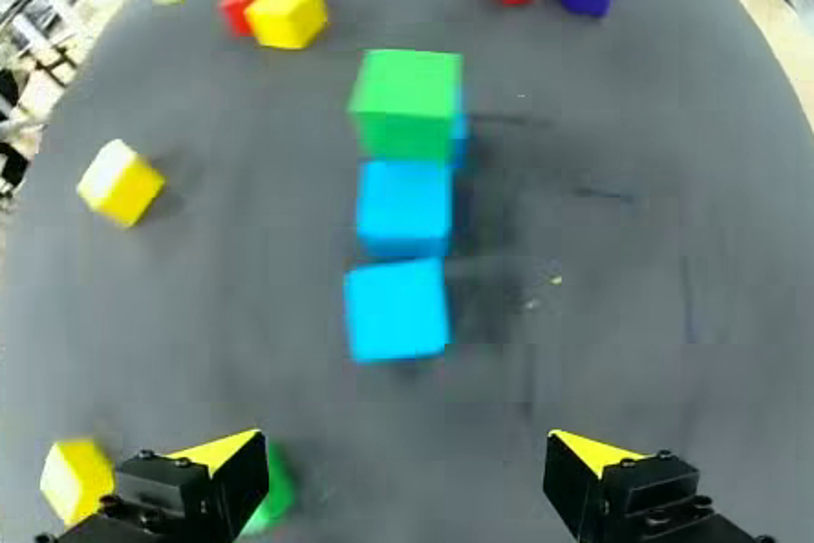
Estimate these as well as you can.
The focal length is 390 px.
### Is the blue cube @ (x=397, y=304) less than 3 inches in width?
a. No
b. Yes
b. Yes

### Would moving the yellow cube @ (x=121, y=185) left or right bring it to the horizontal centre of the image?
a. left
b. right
b. right

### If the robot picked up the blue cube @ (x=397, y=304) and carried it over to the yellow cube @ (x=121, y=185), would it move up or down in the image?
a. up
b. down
a. up

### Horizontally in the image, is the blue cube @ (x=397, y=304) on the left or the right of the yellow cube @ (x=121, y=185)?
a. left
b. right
b. right

